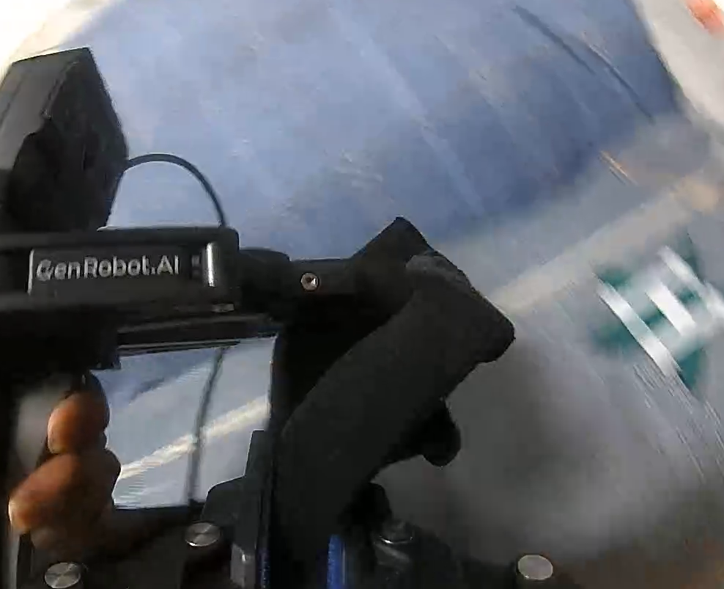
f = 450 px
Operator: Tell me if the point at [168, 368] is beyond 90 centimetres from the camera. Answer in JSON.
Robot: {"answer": false}
